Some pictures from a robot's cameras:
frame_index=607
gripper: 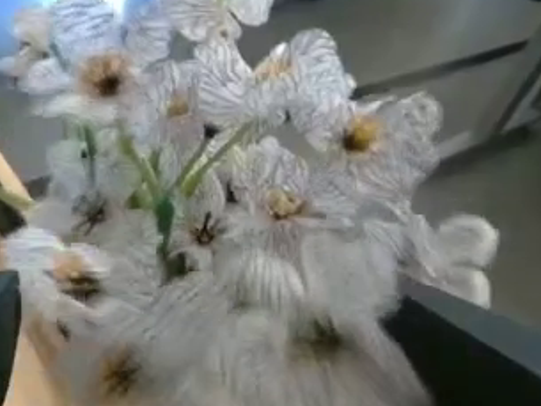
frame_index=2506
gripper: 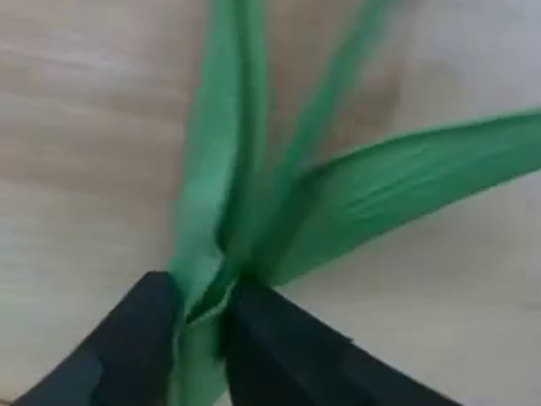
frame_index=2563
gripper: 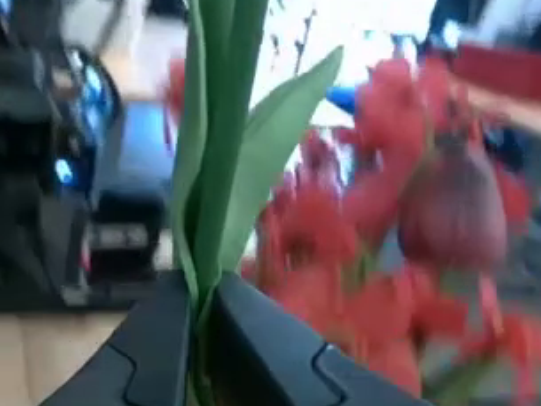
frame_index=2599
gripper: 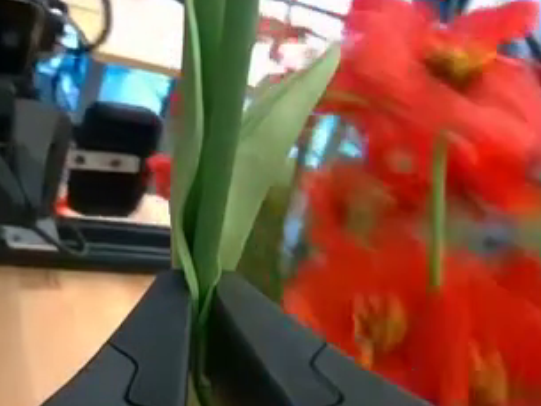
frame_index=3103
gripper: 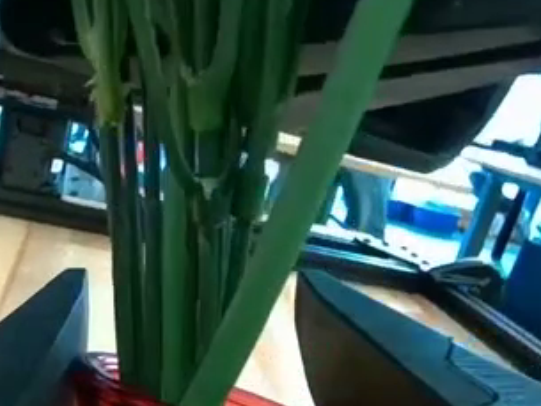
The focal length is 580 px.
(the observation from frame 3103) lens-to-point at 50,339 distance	71 mm
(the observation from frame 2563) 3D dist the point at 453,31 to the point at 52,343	3868 mm
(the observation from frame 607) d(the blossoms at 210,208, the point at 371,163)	34 mm
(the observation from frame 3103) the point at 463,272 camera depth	544 mm
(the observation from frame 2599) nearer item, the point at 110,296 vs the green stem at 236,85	The green stem at 236,85
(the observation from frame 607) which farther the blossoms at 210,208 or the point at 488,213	The point at 488,213
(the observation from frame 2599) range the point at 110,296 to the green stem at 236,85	452 mm
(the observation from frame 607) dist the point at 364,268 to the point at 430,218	1914 mm
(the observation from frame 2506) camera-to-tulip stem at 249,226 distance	107 mm
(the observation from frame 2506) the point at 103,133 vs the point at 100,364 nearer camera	The point at 100,364
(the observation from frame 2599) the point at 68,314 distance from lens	473 mm
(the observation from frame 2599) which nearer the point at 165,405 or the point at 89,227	The point at 165,405
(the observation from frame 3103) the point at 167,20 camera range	71 mm
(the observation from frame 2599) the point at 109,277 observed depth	544 mm
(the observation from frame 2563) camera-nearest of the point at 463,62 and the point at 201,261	The point at 201,261
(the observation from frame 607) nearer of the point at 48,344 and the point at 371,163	The point at 371,163
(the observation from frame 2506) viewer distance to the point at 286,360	74 mm
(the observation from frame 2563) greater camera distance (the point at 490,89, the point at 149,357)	The point at 490,89
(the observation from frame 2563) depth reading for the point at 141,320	81 mm
